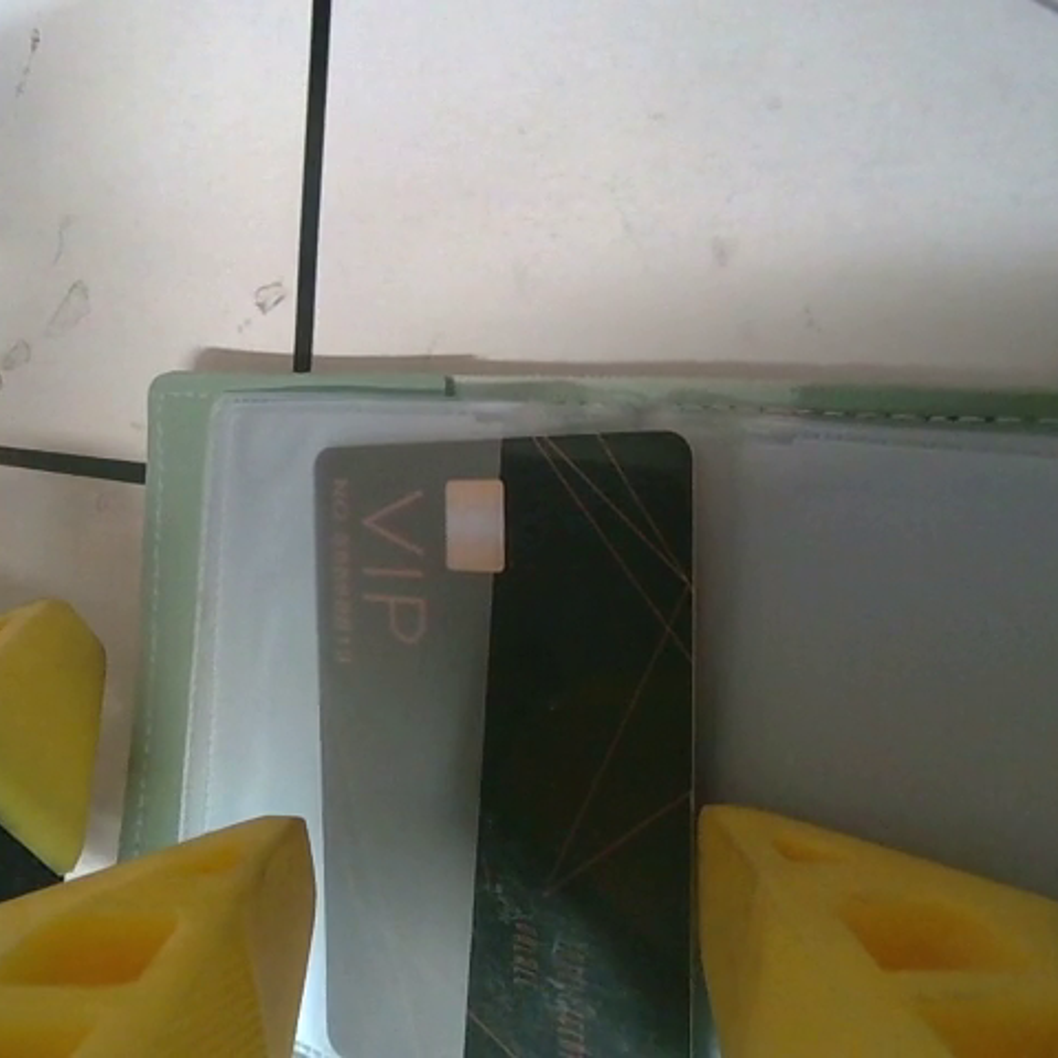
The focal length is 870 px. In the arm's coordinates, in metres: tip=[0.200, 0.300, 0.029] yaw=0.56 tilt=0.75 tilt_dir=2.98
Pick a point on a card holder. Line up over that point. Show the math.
Card holder: at (946, 662)
Where the gripper would land: (552, 831)
Error right in the picture ≈ 0.041 m
Error up in the picture ≈ 0.022 m
Picture right, in the arm's axes = (cos(yaw), sin(yaw)) = (cos(0.56), sin(0.56)) = (0.847, 0.531)
Picture up, in the arm's axes = (-sin(yaw), cos(yaw)) = (-0.531, 0.847)
Move = error right · picture right + error up · picture up = 0.041 · (0.847, 0.531) + 0.022 · (-0.531, 0.847) = (0.023, 0.040) m
Goal = tip + move = (0.200, 0.300) + (0.023, 0.040) = (0.223, 0.340) m
Length of the move = √(0.023² + 0.040²) = 0.046 m
Lined up already (within 0.02 m)? 0.046 ≥ 0.02, so no
